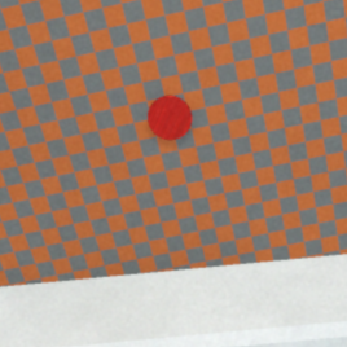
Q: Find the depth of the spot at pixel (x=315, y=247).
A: 26.6cm
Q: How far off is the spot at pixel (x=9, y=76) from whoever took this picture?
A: 25.3cm
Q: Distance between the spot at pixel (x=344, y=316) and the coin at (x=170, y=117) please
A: 11.6cm
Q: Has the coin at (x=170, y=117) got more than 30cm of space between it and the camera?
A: no
